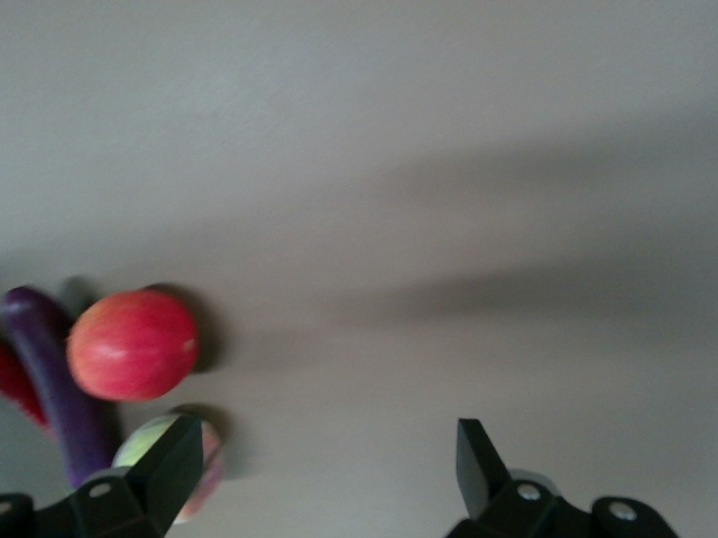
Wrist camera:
**Need to align with the apple at (132, 342): what's my horizontal and vertical correction (cm)? Roughly is fine.**
left: 13cm / up: 0cm

**How far are you from the eggplant at (38, 325)? Measure from the fingertips. (Unit: cm) Roughly is fine.**
26cm

**what depth is the apple at (132, 342) at
(Unit: cm) Roughly is fine.**
28cm

